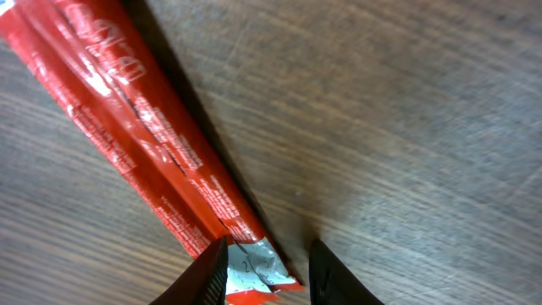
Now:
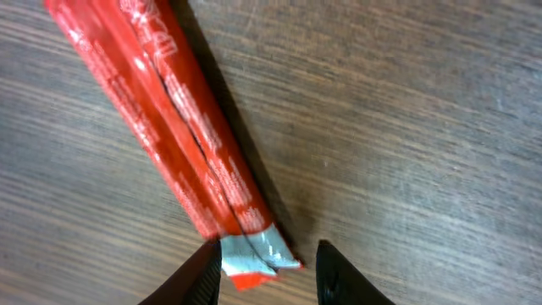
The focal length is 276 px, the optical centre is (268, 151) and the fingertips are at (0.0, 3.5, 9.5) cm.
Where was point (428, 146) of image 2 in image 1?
[396, 184]
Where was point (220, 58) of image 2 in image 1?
[200, 82]
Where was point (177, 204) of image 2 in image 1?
[145, 222]
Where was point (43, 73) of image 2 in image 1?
[6, 75]
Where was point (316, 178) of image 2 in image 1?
[288, 205]
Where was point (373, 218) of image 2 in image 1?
[341, 248]
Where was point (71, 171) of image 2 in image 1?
[28, 180]
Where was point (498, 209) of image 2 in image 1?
[455, 246]
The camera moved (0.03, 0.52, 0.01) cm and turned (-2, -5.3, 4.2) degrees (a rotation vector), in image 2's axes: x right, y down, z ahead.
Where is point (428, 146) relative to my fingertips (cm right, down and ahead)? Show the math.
Match in image 1: (396, 184)
Lens distortion: small
Corrected for the turn = (396, 184) rotated by (2, 5.3, -4.2) degrees = (430, 165)
Parallax in y = 165 − 146 = 19 px
Pixels from centre = 165 − 151 = 14 px
Depth = (focal length × move down − pixels from centre × move ahead) ÷ parallax = (276 × 0.52 − 14 × 0.01) ÷ 19 = (143.52 − 0.14) ÷ 19 = 143.38 ÷ 19 = 7.5 cm
Right of the camera = (x − centre x) × depth ÷ focal length = (428 − 268) × 7.5 ÷ 276 = 4.3 cm
Down from the camera = (y − centre y) × depth ÷ focal length = (146 − 151) × 7.5 ÷ 276 = -0.1 cm
From the fingertips = (right, down, depth) − fingertips = (4.3, -0.1, 7.5) − (0.0, 3.5, 9.5) = (4.3, -3.6, -2.0) cm
Would closing now pinch that exact spot? no
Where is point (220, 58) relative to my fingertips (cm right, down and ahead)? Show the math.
Match in image 1: (200, 82)
Lens distortion: small
Corrected for the turn = (200, 82) rotated by (2, 5.3, -4.2) degrees = (221, 77)
Parallax in y = 77 − 58 = 19 px
Pixels from centre = 77 − 151 = -74 px
Depth = (focal length × move down − pixels from centre × move ahead) ÷ parallax = (276 × 0.52 − (-74) × 0.01) ÷ 19 = (143.52 − (-0.74)) ÷ 19 = 144.26 ÷ 19 = 7.6 cm
Right of the camera = (x − centre x) × depth ÷ focal length = (220 − 268) × 7.6 ÷ 276 = -1.3 cm
Down from the camera = (y − centre y) × depth ÷ focal length = (58 − 151) × 7.6 ÷ 276 = -2.6 cm
From the fingertips = (right, down, depth) − fingertips = (-1.3, -2.6, 7.6) − (0.0, 3.5, 9.5) = (-1.3, -6.1, -1.9) cm
Would closing now pinch that exact spot? no
